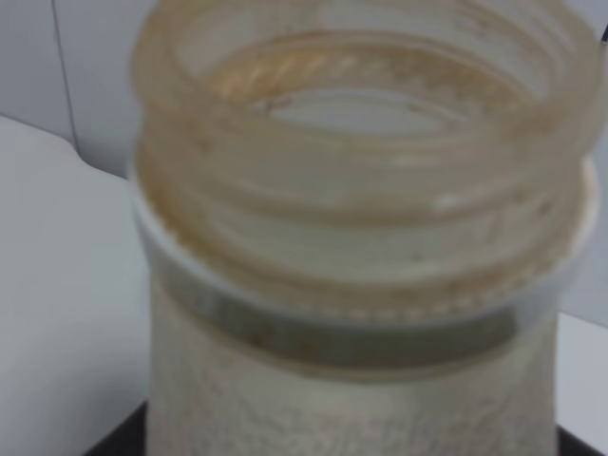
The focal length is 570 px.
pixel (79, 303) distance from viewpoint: 394 mm
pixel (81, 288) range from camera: 404 mm
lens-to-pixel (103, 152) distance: 518 mm
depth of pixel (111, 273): 420 mm
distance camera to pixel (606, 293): 420 mm
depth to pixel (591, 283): 420 mm
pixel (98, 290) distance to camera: 406 mm
